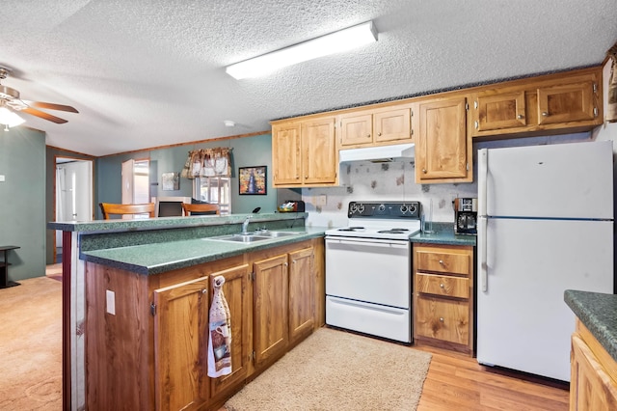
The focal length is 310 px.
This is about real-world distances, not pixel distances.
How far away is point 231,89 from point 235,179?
2.09 m

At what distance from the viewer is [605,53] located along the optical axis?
202 centimetres

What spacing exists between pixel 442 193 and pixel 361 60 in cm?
156

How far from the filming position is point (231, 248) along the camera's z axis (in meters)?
1.88

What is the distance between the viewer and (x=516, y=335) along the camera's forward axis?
2096 millimetres

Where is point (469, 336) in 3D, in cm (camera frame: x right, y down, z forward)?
(125, 102, 237)

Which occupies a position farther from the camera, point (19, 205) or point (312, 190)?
point (19, 205)

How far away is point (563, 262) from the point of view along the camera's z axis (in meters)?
1.96

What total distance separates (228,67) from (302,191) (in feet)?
6.05

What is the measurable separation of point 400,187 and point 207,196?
10.7ft

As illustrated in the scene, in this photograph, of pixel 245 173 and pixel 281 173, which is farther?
pixel 245 173

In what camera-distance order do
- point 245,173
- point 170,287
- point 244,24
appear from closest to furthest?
point 170,287
point 244,24
point 245,173

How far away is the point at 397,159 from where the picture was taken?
317cm

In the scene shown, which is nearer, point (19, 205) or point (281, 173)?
point (281, 173)

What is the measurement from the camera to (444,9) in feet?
5.35

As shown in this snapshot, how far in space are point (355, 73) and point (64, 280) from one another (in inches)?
92.8

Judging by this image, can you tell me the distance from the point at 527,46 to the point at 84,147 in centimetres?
688

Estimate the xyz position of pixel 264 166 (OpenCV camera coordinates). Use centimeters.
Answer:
(-64, -57, 447)

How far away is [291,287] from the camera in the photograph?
244 cm

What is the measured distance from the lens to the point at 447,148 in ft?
8.80

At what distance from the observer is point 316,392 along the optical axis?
1.93 metres

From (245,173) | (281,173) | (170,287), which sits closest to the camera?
(170,287)

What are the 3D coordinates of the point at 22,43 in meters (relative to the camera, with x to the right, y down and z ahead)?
(-1.97, -1.11, 2.10)
